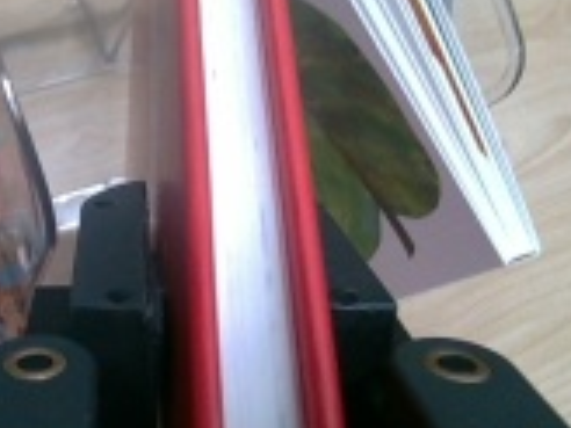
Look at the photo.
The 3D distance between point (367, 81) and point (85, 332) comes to 8 inches.
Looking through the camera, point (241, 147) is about 3 inches away.
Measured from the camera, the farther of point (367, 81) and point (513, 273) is point (513, 273).
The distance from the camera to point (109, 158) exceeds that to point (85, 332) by 11 inches.
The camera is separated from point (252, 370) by 3 inches.
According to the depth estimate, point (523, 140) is 18 inches from the camera.
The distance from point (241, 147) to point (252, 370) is 1 inch.
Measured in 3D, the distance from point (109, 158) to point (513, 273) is 8 inches.
